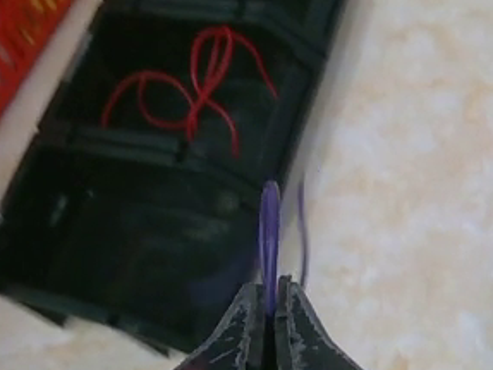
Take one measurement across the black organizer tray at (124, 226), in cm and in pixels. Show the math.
Real size ≈ 18.5 cm
Opposite edges: (74, 57), (289, 165)
Size in pixels = sqrt((289 - 74)^2 + (165 - 57)^2) = 241 px
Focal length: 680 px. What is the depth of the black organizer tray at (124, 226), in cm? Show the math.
Depth = focal length * real size / size in pixels = 680 * 18.5 / 241 = 52.2 cm
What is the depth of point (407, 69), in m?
0.526
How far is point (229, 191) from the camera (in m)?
0.453
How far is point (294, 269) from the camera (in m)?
0.475
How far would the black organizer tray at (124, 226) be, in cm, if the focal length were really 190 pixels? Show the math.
Depth = focal length * real size / size in pixels = 190 * 18.5 / 241 = 14.6 cm
